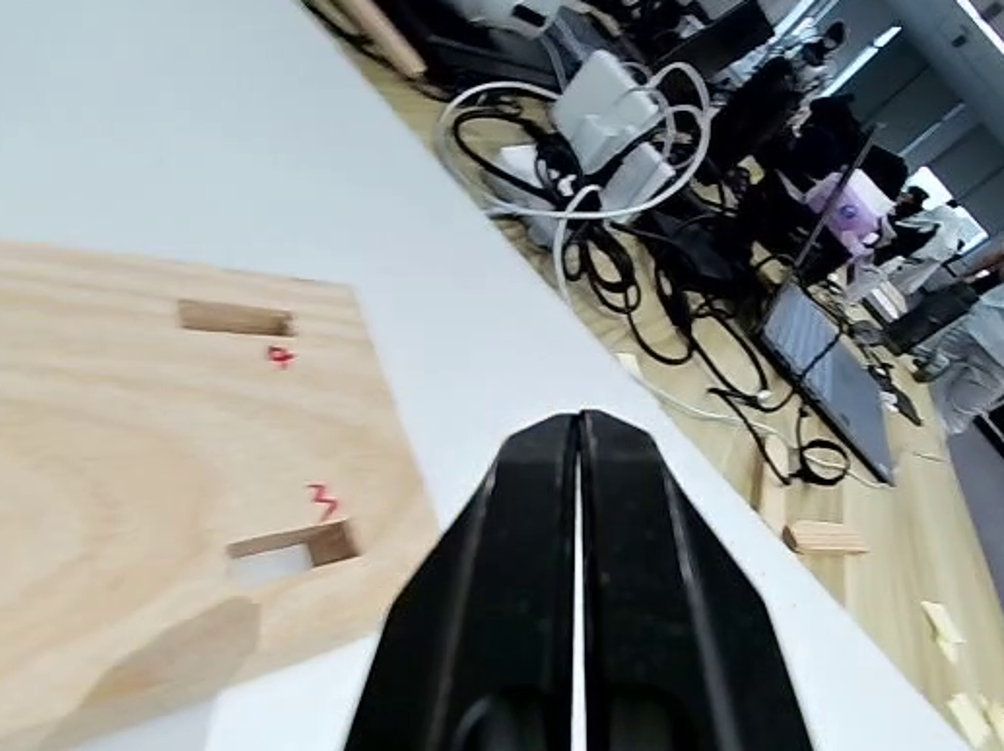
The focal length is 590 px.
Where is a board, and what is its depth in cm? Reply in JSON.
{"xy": [197, 511], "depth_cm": 16.2}
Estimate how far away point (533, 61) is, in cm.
63.7
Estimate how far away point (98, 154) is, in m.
0.236
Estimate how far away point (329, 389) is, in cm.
21.5
